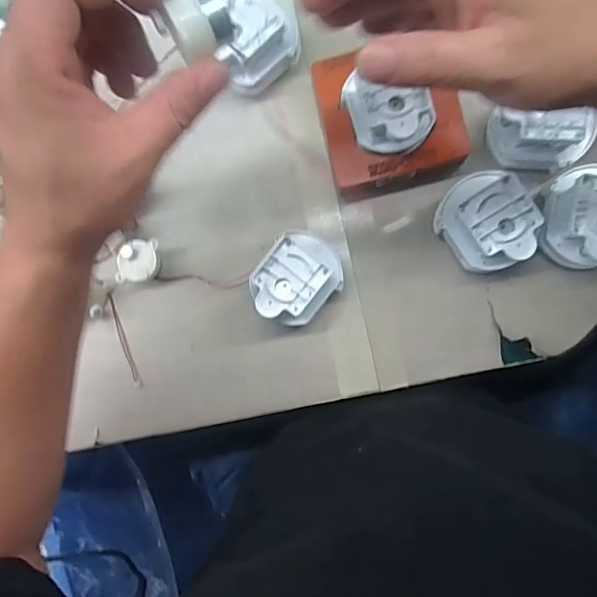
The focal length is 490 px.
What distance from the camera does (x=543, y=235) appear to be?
0.37 meters

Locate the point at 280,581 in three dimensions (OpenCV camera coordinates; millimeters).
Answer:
(-10, 156, 261)

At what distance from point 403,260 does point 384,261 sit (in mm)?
15

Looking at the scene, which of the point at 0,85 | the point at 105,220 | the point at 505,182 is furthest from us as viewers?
the point at 505,182

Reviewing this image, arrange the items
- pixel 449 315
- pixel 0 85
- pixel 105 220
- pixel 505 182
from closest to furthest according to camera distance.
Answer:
pixel 0 85 < pixel 105 220 < pixel 505 182 < pixel 449 315

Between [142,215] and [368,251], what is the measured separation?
0.19m

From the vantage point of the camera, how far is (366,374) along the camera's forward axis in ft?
1.29

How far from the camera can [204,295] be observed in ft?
1.33

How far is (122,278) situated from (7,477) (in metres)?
0.17

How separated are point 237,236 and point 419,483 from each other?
0.24 m

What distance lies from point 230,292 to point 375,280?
11.7cm

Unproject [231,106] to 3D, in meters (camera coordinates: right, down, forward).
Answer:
(-0.056, -0.158, 0.420)

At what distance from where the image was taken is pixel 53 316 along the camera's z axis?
0.25 metres

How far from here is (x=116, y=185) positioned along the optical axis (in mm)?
225

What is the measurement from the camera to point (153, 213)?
0.42 m

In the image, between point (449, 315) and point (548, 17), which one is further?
point (449, 315)

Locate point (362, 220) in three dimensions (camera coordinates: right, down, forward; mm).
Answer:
(51, -62, 403)

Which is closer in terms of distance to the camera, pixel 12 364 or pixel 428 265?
pixel 12 364

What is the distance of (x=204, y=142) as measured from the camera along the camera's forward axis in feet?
1.38

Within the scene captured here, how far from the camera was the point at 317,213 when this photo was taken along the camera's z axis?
1.331ft

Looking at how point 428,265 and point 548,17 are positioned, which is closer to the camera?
point 548,17

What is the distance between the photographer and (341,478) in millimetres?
316

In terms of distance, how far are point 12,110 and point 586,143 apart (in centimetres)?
35.5
